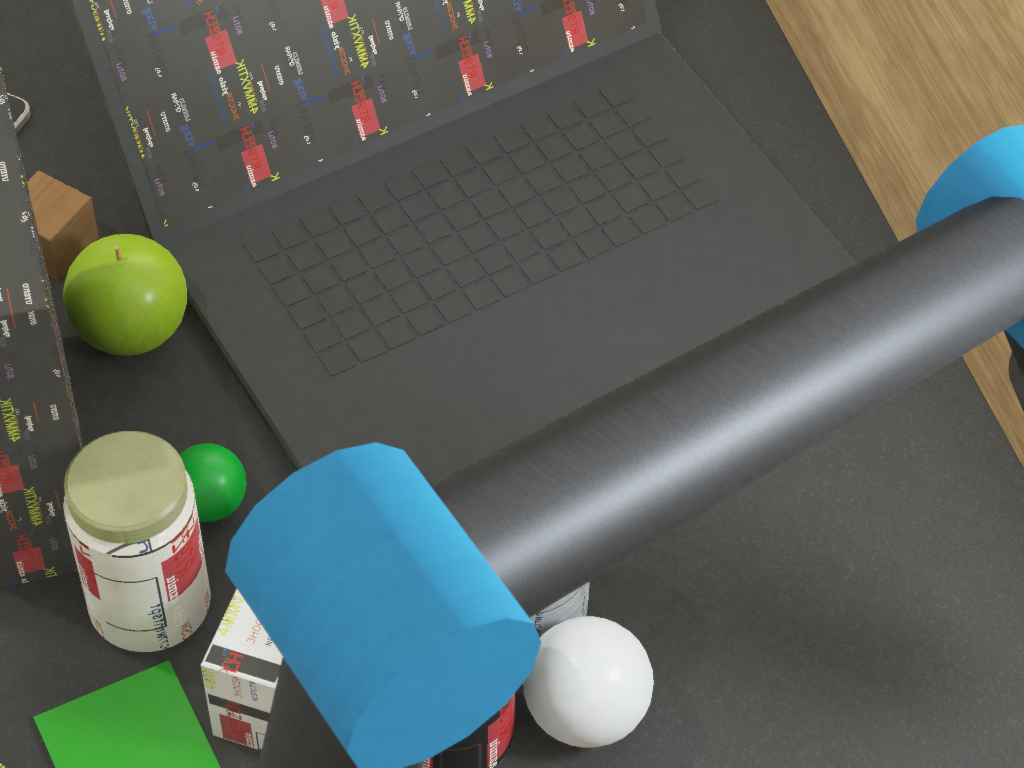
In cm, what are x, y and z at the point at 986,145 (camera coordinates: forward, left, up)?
(97.1, -18.8, 9.5)

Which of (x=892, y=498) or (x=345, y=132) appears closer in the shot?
(x=892, y=498)

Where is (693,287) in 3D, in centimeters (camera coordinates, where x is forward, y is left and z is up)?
(143.2, -10.6, 5.6)

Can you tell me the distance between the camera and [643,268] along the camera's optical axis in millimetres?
1440

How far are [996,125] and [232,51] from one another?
44.7 centimetres

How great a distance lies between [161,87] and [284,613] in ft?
2.547

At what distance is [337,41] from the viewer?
4.762ft

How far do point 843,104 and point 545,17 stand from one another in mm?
255

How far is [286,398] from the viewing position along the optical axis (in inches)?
54.38

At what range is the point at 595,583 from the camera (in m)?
1.327

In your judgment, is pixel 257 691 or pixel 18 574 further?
pixel 18 574

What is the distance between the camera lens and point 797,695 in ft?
4.229

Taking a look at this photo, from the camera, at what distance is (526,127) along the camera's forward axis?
1502 mm

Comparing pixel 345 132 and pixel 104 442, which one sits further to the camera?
pixel 345 132

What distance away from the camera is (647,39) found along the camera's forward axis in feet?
5.080

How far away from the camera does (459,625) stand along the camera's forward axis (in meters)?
0.663

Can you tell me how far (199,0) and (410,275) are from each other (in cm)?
19.9
